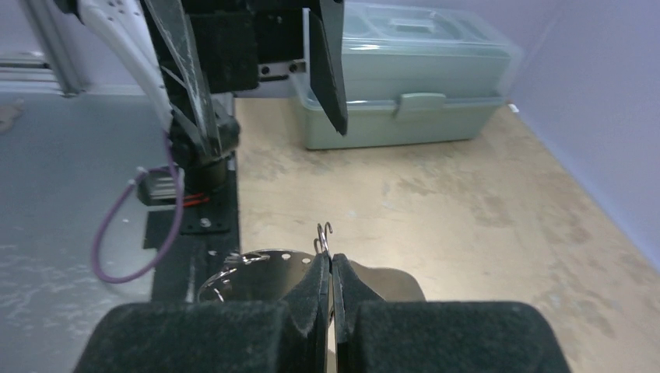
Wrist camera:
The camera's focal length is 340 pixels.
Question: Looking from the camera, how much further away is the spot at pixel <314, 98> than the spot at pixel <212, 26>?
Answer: Something like 36.3 centimetres.

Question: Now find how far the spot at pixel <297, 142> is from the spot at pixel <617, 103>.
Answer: Somewhere around 64.8 centimetres.

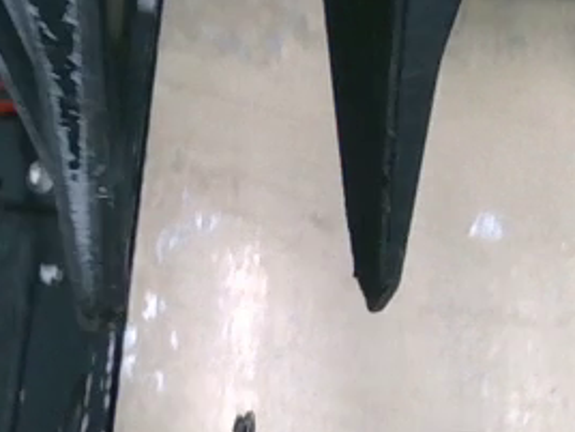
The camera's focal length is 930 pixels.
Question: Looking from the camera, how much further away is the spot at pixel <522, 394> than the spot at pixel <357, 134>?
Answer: Something like 28.6 centimetres.

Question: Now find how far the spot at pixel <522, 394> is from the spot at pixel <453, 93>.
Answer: Somewhere around 17.3 centimetres.

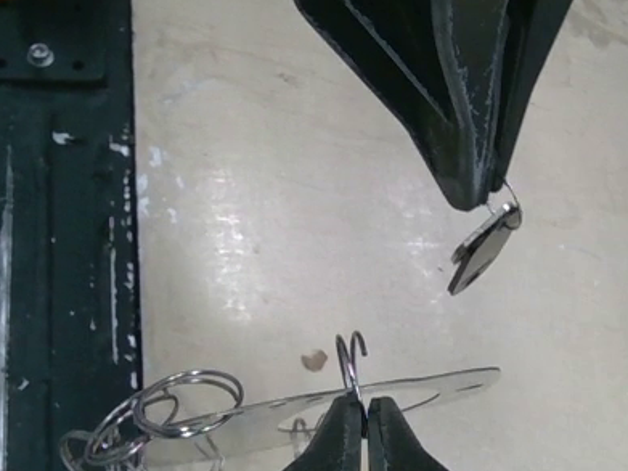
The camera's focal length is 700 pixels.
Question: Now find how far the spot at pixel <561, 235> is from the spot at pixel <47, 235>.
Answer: Somewhere around 30.4 centimetres.

